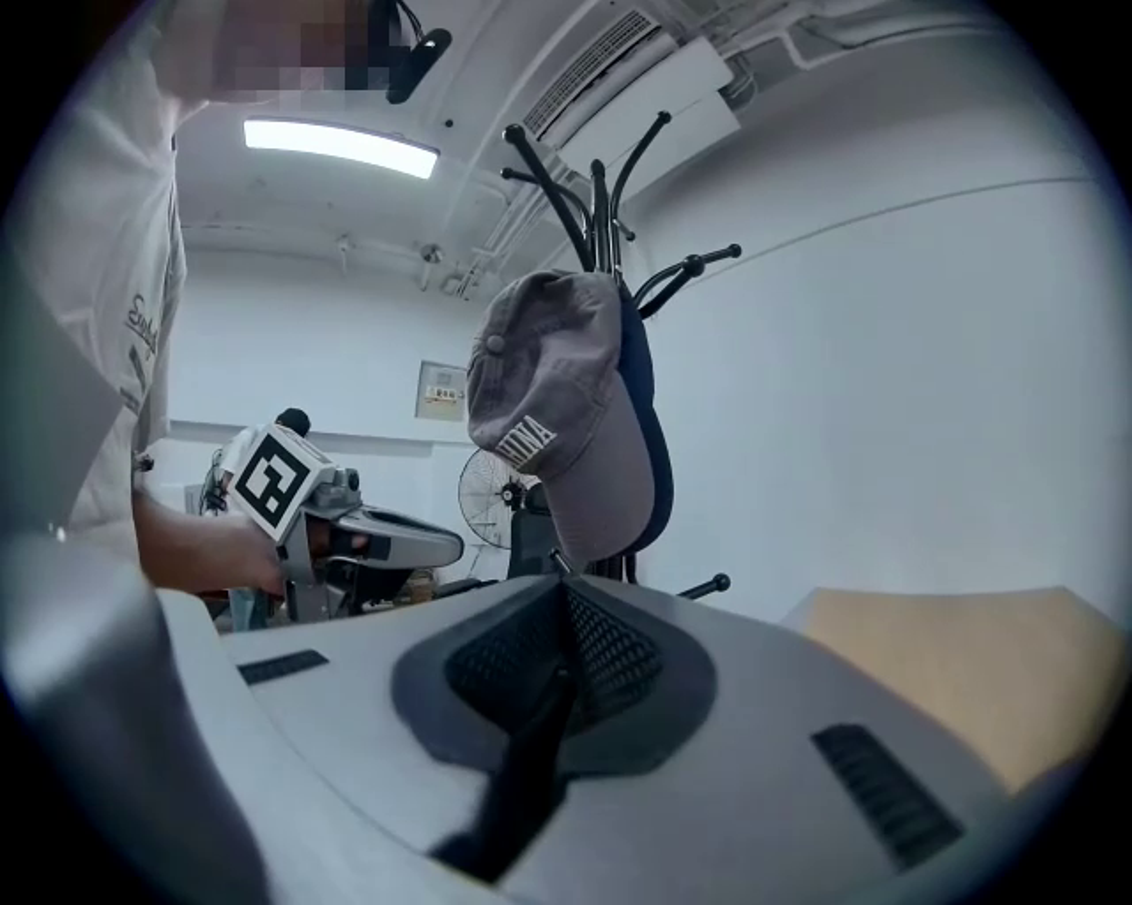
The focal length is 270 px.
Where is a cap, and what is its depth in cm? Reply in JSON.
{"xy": [552, 410], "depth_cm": 19.0}
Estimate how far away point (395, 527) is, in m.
0.189
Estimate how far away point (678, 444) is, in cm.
124.9
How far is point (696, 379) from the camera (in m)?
1.197
